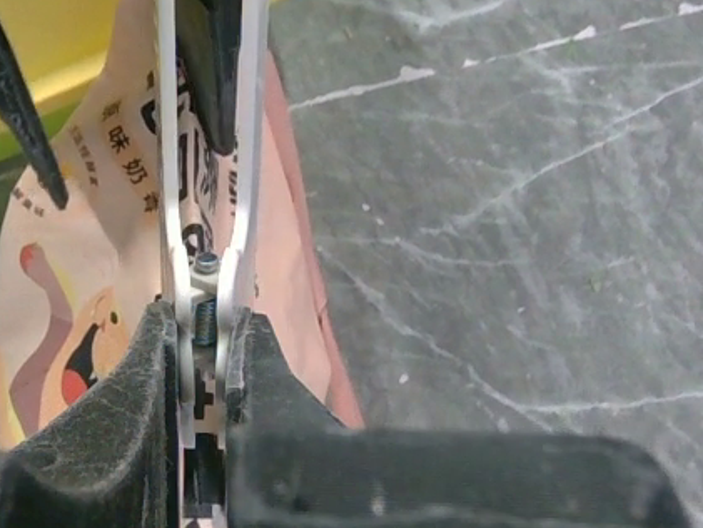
please estimate depth for the point at (20,288) -> 27.0 centimeters
camera to the point at (344,276) distance pls -> 38.6 centimeters
If you measured from the camera, would the point at (32,294) or the point at (391,398) be closer? -> the point at (32,294)
quick q: the point at (441,141) farther from cam than the point at (57,371)? (yes/no) -> yes
